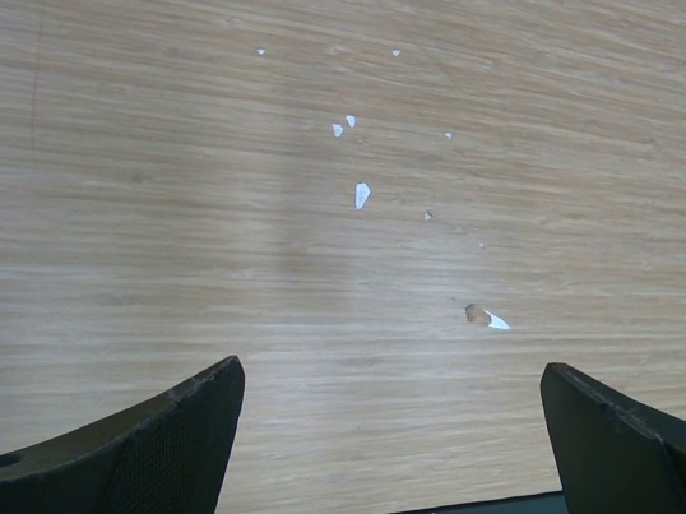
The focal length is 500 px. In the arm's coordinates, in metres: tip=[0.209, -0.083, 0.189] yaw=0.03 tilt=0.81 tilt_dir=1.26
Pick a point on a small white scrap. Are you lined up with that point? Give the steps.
Small white scrap: at (362, 190)
Where the gripper would land if it went straight down: (307, 303)
Error right in the picture ≈ 0.036 m
Error up in the picture ≈ 0.071 m
Picture right, in the arm's axes = (cos(yaw), sin(yaw)) = (cos(0.03), sin(0.03)) = (1.000, 0.030)
Picture up, in the arm's axes = (-sin(yaw), cos(yaw)) = (-0.030, 1.000)
Move = error right × picture right + error up × picture up = 0.036 × (1.000, 0.030) + 0.071 × (-0.030, 1.000) = (0.034, 0.072) m
Goal = tip + move = (0.209, -0.083) + (0.034, 0.072) = (0.243, -0.011) m
Distance to move = √(0.034² + 0.072²) = 0.080 m
Lined up (within 0.02 m)? 0.080 ≥ 0.02, so no
